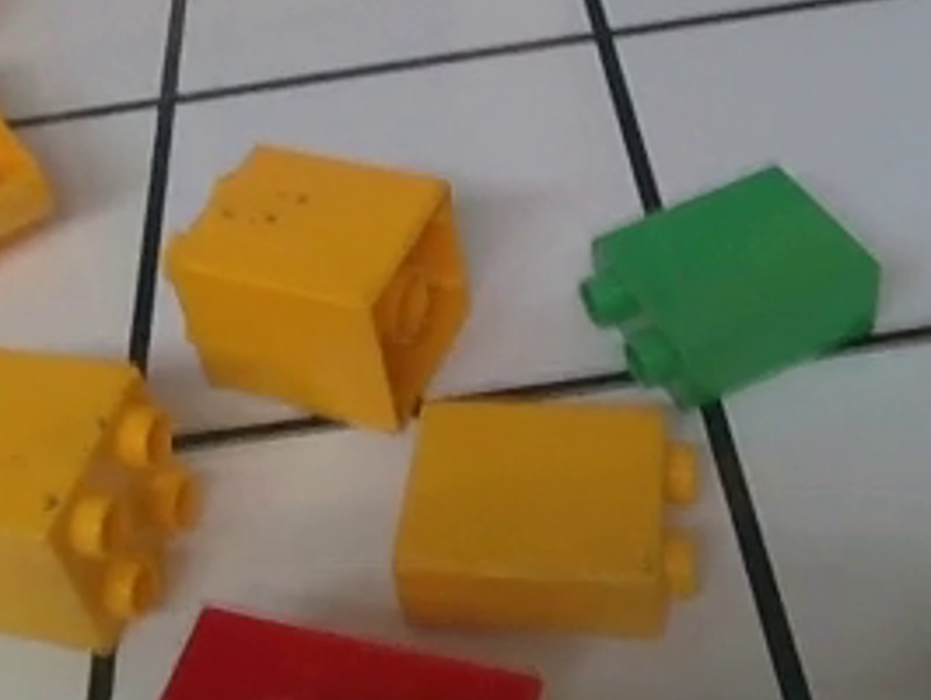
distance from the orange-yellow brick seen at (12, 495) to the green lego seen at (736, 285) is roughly 11.8 centimeters
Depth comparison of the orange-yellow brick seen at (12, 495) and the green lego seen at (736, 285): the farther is the green lego.
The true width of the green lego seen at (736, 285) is 4.2 centimeters.
